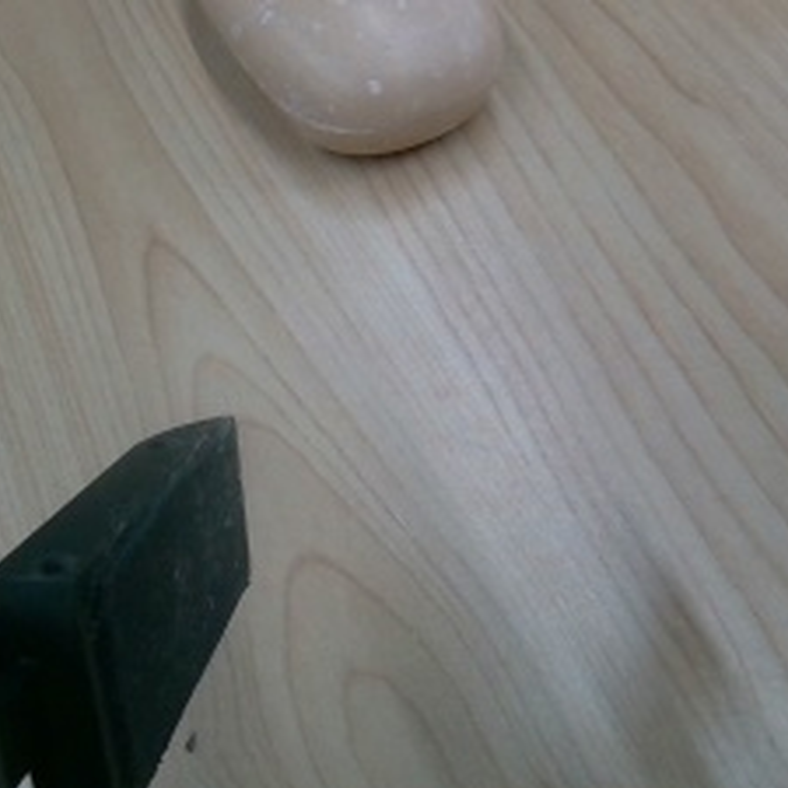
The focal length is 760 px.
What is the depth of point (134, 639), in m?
0.069
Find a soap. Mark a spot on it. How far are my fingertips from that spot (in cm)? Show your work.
Where the fingertips would meet: at (542, 464), depth ≈ 11.2 cm
Soap: at (372, 68), depth ≈ 15.1 cm
Forward = object depth - fingertip depth = 15.1 - 11.2 = 3.9 cm
Right of the fingertips ≈ -3.1 cm
Down from the fingertips ≈ -7.6 cm
Straight-line distance = sqrt(forward^2 + right^2 + down^2) = sqrt(3.9^2 + (-3.1)^2 + (-7.6)^2) = 9.1 cm
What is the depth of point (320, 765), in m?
0.119
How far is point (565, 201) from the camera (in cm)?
16.8
